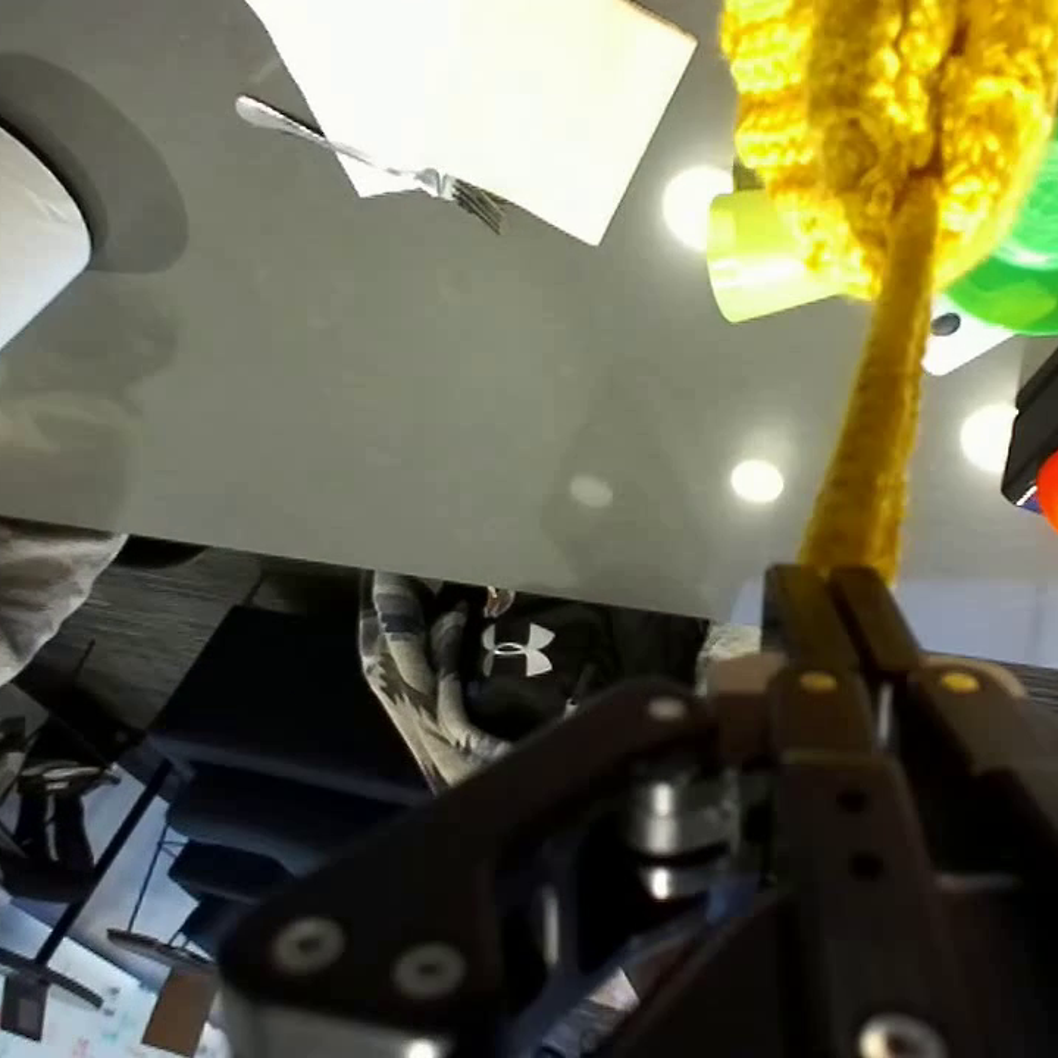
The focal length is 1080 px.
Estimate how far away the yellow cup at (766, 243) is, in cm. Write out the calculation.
Actual span ≈ 7.0 cm
Endpoints: (753, 189), (784, 310)
Apparent span = √((784 - 753)² + (310 - 189)²) = 125 px
Depth = focal length · actual span / apparent span = 1080 · 7.0 / 125 = 60.5 cm
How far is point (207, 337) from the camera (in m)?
0.947
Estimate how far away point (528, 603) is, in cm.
118.3
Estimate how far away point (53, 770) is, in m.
4.615
